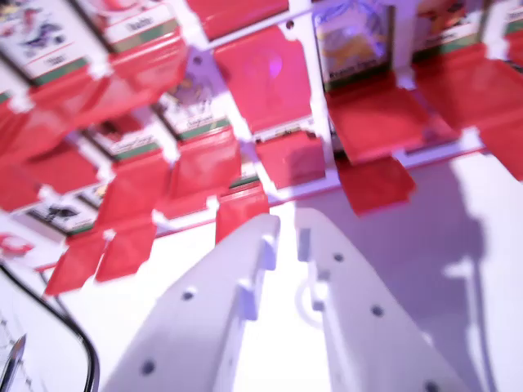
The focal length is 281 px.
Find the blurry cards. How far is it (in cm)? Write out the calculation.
Location: (347, 41)
Opposite edges: (318, 45), (388, 33)
Span in the image = √((388 - 318)² + (45 - 33)²) = 71 px
True span ≈ 2.3 cm
Depth = focal length · true span / span in the image = 281 · 2.3 / 71 = 9.1 cm
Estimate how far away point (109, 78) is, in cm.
8.5
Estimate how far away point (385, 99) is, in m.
0.100
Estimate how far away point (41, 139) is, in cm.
7.2
